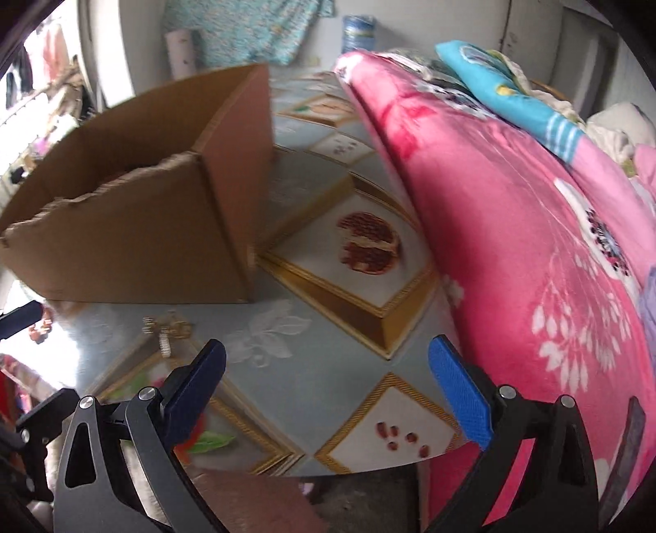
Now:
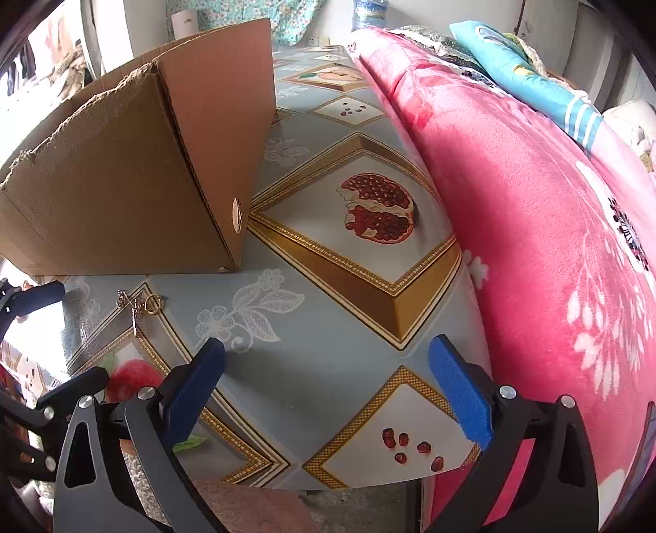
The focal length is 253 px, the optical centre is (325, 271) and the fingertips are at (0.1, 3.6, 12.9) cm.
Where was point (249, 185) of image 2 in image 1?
[257, 225]
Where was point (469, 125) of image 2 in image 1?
[449, 158]
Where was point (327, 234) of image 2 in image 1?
[325, 268]
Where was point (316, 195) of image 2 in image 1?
[315, 233]
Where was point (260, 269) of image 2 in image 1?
[272, 299]
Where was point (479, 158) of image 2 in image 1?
[457, 191]
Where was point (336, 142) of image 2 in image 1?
[330, 181]
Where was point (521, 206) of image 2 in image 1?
[494, 233]
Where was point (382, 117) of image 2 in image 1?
[371, 153]
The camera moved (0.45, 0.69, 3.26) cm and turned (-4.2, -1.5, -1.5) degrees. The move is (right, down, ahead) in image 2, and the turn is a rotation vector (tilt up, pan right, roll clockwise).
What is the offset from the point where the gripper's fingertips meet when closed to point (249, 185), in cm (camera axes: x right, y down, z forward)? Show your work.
In image 1: (257, 225)
Lens distortion: too large to triangulate
Depth ≈ 15.5 cm
Right of the camera ≈ -5.0 cm
Down from the camera ≈ -5.7 cm
Offset = (right, down, depth) − fingertips = (-5.0, -5.7, 15.5) − (0.1, 3.6, 12.9) = (-5.1, -9.3, 2.6) cm
Between the fingers? no
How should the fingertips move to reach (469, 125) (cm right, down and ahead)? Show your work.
In image 1: (449, 158)
Lens distortion: too large to triangulate
Depth ≈ 19.1 cm
Right of the camera ≈ 14.5 cm
Down from the camera ≈ -14.6 cm
Offset = (right, down, depth) − fingertips = (14.5, -14.6, 19.1) − (0.1, 3.6, 12.9) = (14.4, -18.2, 6.2) cm
Between the fingers? no
